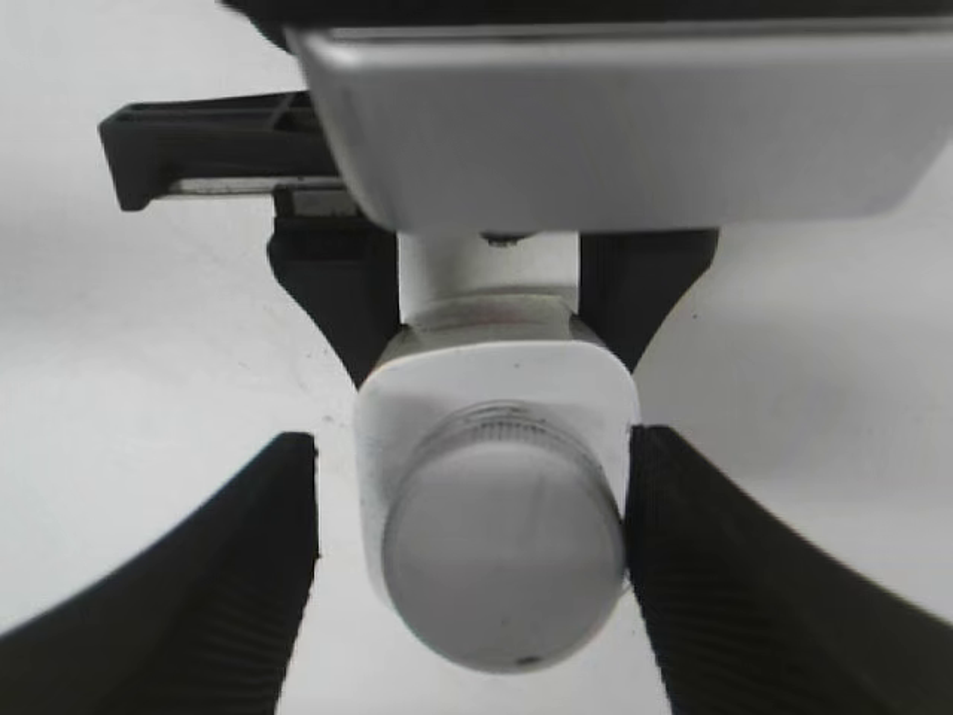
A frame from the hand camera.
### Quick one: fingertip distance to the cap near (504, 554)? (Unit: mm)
13

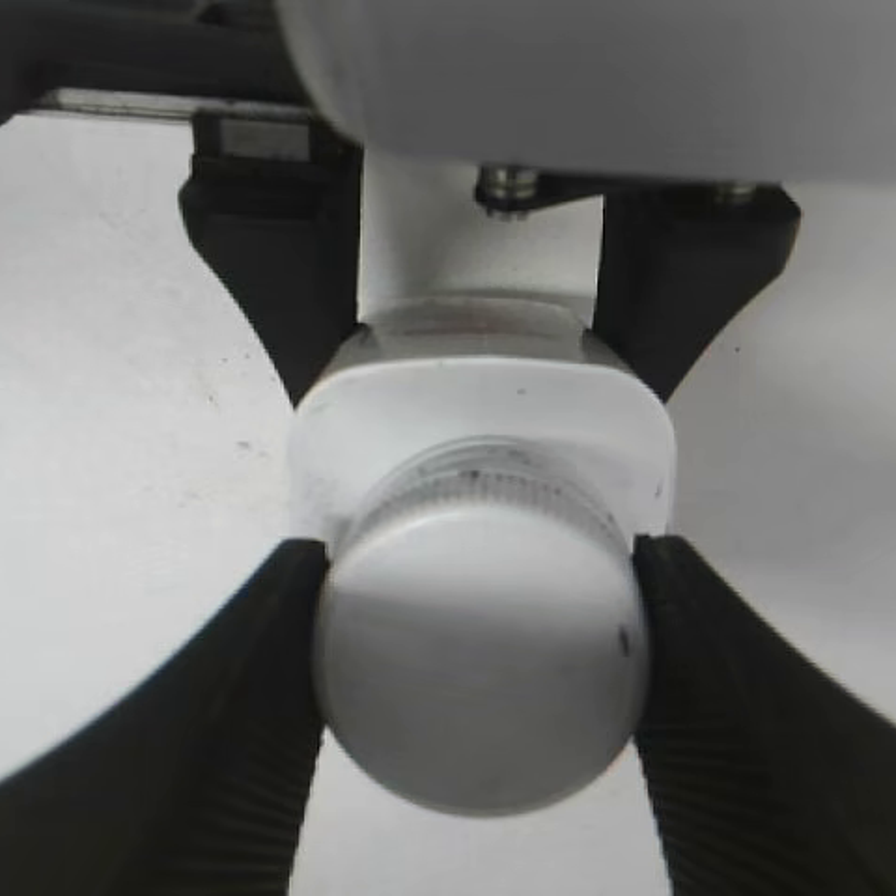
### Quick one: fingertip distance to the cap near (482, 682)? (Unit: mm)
19

